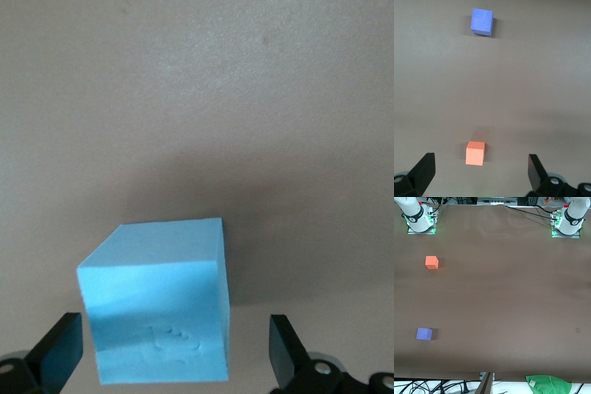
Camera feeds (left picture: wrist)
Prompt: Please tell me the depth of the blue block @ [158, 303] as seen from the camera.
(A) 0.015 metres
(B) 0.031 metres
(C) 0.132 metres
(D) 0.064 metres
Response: (C) 0.132 metres

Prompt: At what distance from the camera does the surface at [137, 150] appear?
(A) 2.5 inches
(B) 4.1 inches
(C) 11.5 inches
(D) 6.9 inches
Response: (D) 6.9 inches

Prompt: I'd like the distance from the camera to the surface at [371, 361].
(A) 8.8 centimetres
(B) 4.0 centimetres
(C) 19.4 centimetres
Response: (C) 19.4 centimetres

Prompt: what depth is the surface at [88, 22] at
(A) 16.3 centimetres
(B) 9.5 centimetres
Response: (A) 16.3 centimetres

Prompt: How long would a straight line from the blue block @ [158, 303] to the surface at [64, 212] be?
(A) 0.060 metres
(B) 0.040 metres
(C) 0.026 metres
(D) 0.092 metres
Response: (D) 0.092 metres

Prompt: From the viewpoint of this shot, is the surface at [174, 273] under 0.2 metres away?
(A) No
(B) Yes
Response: (B) Yes

